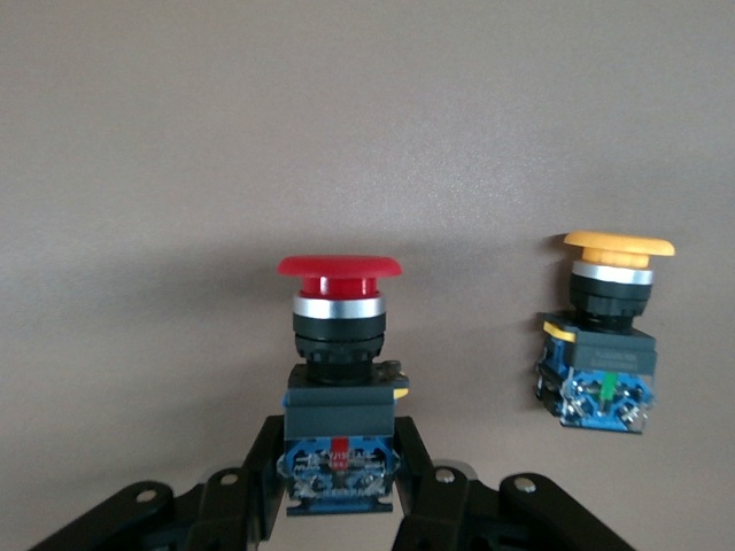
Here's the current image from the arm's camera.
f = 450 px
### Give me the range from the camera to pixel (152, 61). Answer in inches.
Roughly 7.3 inches.

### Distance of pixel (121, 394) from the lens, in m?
Looks like 0.199 meters.

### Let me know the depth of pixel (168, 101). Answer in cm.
18.7 centimeters, roughly.

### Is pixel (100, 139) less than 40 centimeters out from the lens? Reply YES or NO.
YES

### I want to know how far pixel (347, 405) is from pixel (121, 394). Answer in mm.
Best guess: 125 millimeters.

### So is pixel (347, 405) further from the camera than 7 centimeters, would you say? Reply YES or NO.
YES

